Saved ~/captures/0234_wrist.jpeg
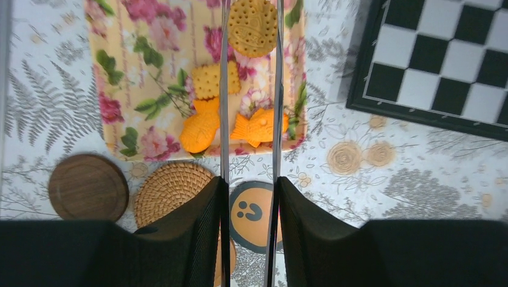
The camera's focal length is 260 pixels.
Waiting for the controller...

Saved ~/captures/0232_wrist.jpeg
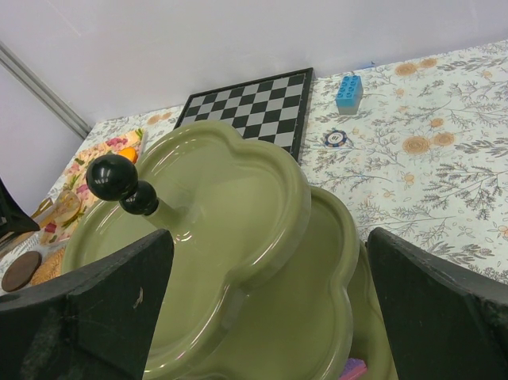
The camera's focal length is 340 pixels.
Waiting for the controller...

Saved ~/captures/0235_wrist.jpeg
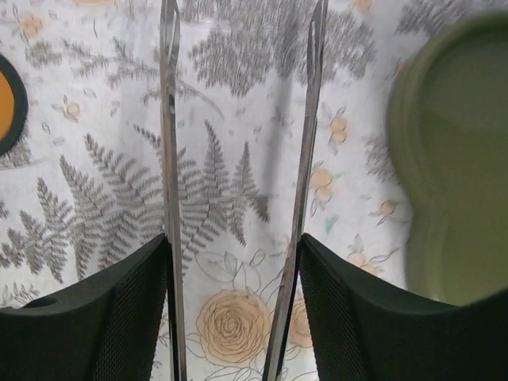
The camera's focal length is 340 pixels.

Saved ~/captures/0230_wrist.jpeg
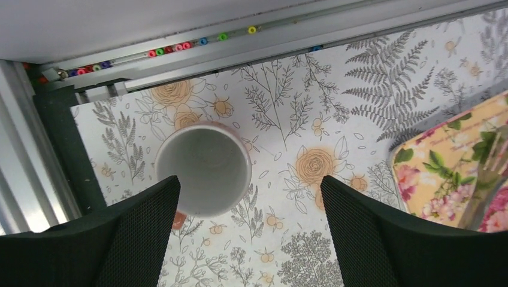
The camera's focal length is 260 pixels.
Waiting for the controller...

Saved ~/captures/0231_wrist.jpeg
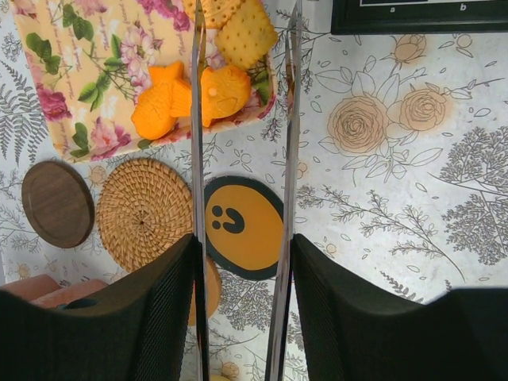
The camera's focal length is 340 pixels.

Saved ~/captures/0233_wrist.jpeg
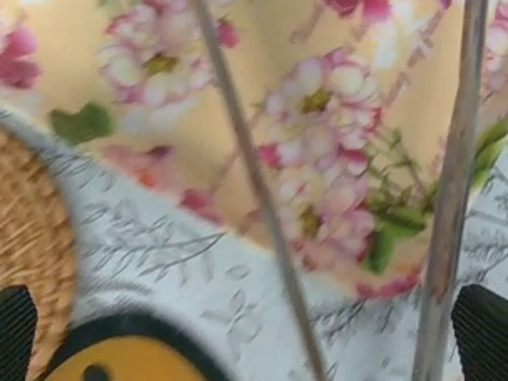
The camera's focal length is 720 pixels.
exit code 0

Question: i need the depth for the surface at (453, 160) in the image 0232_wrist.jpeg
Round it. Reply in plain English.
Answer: Depth: 48cm.

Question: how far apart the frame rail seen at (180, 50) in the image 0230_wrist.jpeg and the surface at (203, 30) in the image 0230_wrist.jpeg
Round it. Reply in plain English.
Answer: I get 4cm.

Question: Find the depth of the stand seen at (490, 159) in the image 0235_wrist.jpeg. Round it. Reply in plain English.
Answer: Close to 21cm.

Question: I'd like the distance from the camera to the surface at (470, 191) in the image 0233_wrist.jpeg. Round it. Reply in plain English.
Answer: That's 22cm.

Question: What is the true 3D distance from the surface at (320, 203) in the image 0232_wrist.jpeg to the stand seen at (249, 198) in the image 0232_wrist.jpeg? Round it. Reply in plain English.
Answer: About 12cm.

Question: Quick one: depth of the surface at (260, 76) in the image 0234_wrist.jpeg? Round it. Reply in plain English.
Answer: Estimated at 28cm.

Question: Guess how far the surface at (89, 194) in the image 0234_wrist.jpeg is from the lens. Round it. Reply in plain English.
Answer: Roughly 29cm from the viewpoint.

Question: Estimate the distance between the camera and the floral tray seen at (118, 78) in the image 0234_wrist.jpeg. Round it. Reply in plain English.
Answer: I'd estimate 28cm.

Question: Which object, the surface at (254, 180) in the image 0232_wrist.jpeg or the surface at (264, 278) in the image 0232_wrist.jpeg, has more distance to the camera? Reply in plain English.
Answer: The surface at (254, 180) in the image 0232_wrist.jpeg lies farther out.

